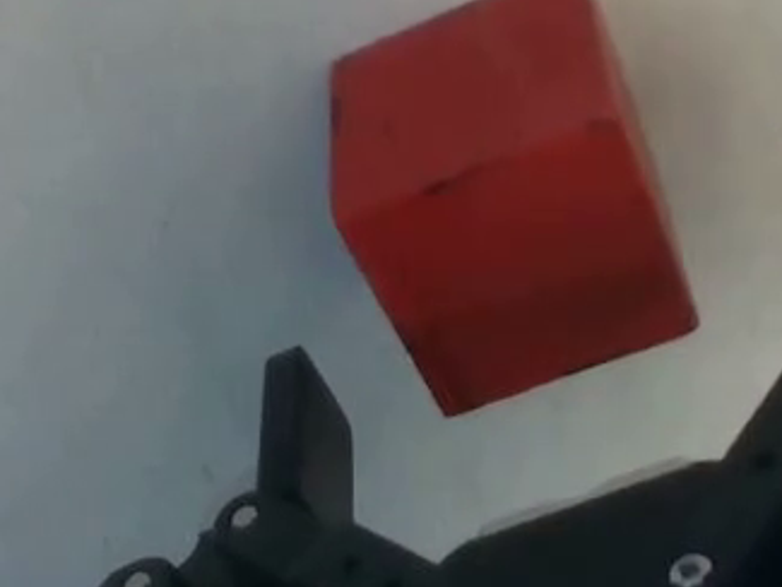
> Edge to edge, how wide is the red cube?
2 inches
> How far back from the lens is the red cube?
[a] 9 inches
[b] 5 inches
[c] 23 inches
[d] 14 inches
[a] 9 inches
